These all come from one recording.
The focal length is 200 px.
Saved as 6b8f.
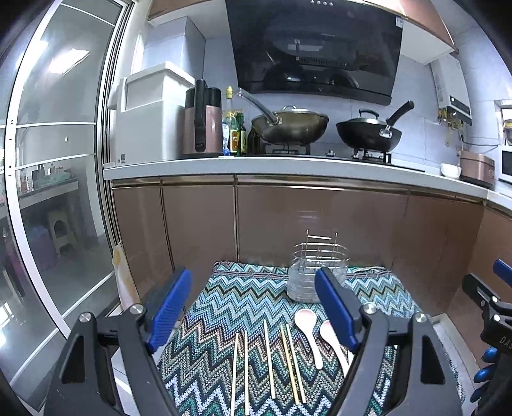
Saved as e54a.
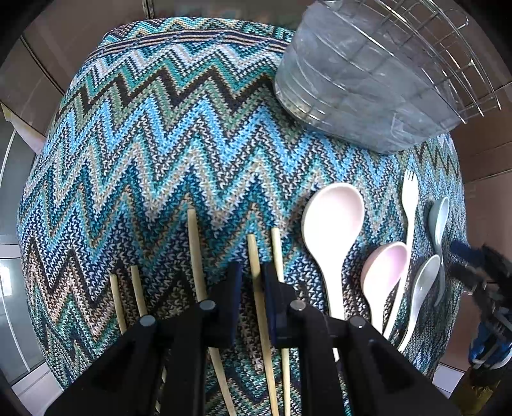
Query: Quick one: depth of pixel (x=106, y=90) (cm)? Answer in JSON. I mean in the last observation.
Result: {"value_cm": 11.7}
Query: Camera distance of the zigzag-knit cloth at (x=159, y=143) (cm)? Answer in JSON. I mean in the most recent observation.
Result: {"value_cm": 12.4}
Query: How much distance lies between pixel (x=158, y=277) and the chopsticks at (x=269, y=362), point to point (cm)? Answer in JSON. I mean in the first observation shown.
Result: {"value_cm": 61.2}
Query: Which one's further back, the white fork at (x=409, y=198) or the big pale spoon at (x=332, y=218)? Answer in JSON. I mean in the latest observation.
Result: {"value": "white fork"}
